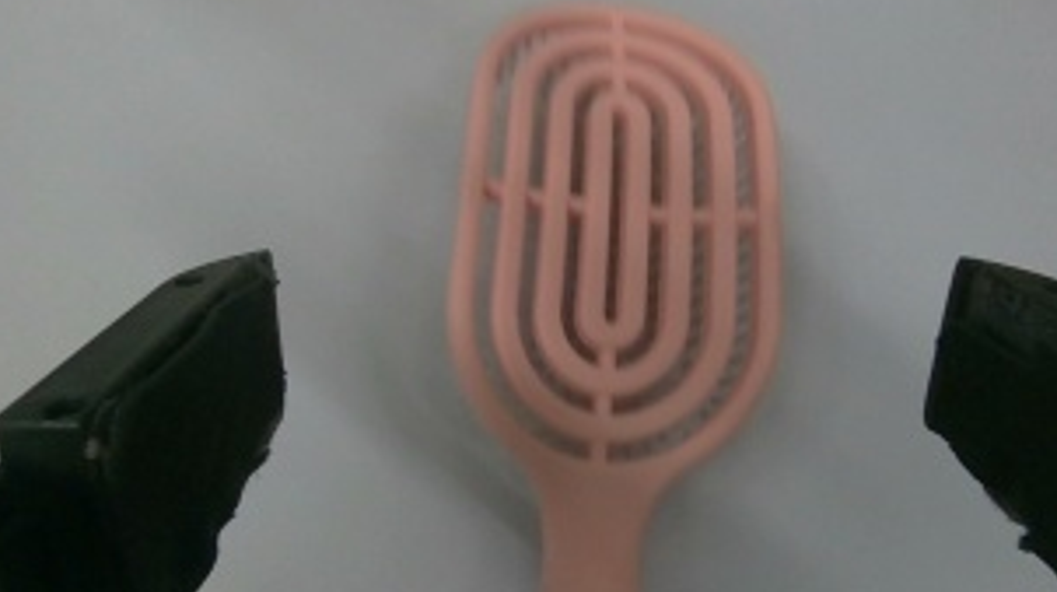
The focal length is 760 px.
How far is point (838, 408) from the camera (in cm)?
19.6
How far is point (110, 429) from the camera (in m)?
0.061
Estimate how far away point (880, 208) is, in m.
0.214
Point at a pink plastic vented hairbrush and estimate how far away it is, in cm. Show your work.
Pixel: (617, 229)
Endpoints: (453, 339), (778, 339)
Apparent size = 778 - 453 = 325 px
Real size ≈ 7.0 cm
Depth = focal length · real size / apparent size = 760 · 7.0 / 325 = 16.4 cm
